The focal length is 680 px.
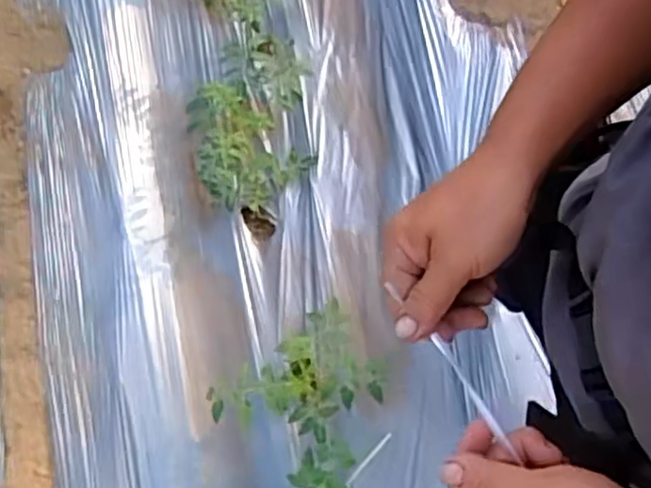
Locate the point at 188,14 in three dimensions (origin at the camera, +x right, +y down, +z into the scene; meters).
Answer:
(-0.329, -0.553, 1.637)

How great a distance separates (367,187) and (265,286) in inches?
12.86

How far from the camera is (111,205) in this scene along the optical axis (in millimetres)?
1494

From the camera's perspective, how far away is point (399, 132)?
154.1 cm

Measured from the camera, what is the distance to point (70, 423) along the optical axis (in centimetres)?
137.6

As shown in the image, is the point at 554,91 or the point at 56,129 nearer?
the point at 554,91

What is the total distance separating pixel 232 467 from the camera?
54.69 inches

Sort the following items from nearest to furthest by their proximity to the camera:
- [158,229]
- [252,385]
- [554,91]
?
[554,91], [252,385], [158,229]

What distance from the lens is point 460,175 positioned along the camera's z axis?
1.422 ft

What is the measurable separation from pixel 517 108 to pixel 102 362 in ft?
3.903

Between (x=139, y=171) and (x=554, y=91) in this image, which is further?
(x=139, y=171)

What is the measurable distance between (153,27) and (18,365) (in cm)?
83.6

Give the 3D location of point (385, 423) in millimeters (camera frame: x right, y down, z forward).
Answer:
(122, 364, 1367)

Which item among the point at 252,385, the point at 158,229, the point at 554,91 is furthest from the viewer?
the point at 158,229

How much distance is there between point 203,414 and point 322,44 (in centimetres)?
89.0

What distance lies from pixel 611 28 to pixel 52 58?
1489mm

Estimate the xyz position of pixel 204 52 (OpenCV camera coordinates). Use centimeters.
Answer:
(-28.6, -45.5, 160.9)

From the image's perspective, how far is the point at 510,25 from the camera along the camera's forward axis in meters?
1.512

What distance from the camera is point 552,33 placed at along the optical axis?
41.8 cm

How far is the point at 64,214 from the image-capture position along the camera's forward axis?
149.0cm

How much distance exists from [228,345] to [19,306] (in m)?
0.451

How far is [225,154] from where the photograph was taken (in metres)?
1.295
